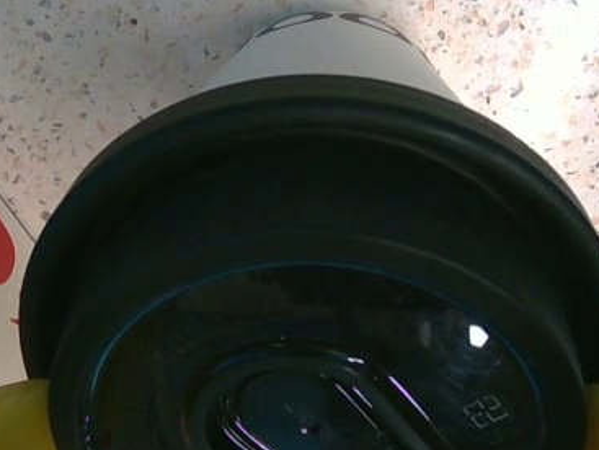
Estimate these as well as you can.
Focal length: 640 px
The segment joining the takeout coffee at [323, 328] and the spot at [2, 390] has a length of four centimetres.
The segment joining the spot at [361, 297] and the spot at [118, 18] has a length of fourteen centimetres.
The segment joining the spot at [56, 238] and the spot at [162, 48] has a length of eleven centimetres.
